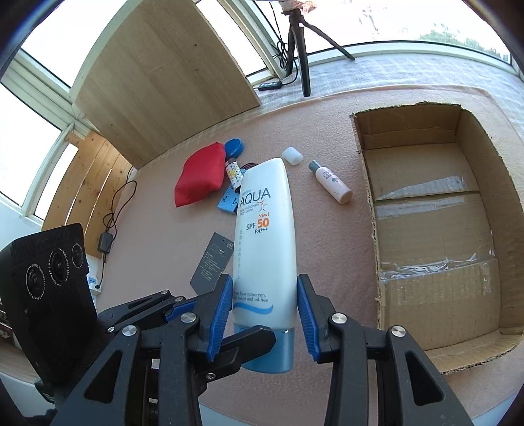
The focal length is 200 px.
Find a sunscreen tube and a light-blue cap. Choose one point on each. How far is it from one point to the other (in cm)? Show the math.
Sunscreen tube: pixel (264, 253), depth ≈ 11.9 cm
Light-blue cap: pixel (277, 361), depth ≈ 9.7 cm
Gap across the image ≈ 6.1 cm
Depth gap = 11.9 - 9.7 = 2.2 cm
Straight-line distance = √(gap across the image² + depth gap²) = √(6.1² + 2.2²) = 6.5 cm
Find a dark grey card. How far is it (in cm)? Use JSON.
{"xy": [217, 255], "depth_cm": 28.9}
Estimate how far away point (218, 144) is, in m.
0.343
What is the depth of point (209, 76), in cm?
34.0
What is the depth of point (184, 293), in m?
0.295
